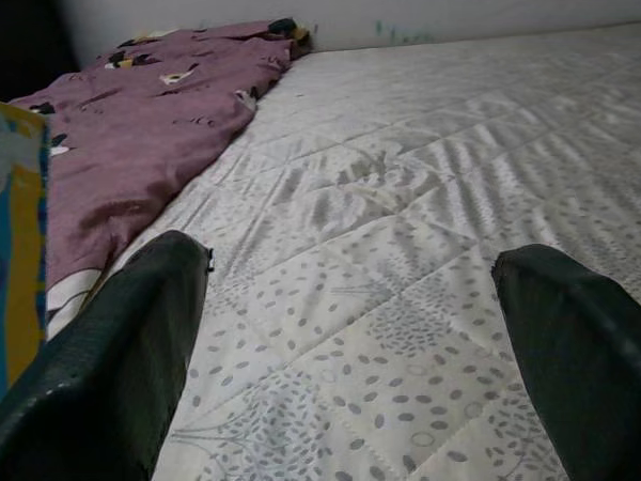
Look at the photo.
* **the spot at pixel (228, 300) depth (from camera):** 33.8 cm
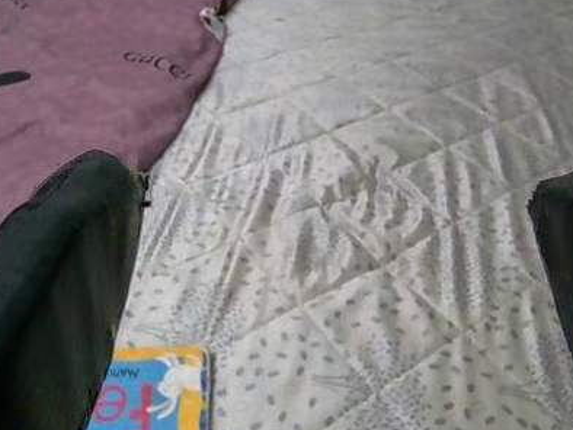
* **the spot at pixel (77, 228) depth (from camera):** 7.3 cm
